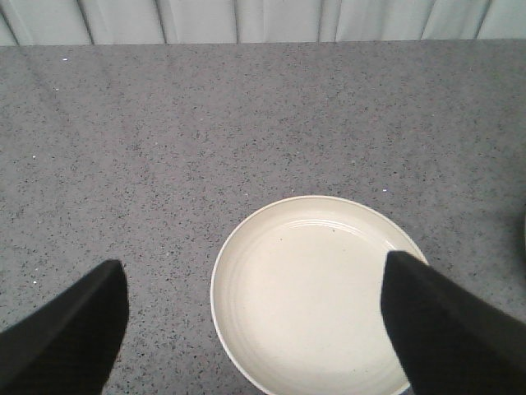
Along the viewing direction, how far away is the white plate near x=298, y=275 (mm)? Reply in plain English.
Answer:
The camera is separated from the white plate near x=298, y=275 by 383 millimeters.
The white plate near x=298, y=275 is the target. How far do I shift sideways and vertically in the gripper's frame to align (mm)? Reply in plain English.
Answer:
The in-plane displacement from the gripper axis to the white plate near x=298, y=275 amounts to 46 millimeters to the right and 152 millimeters down.
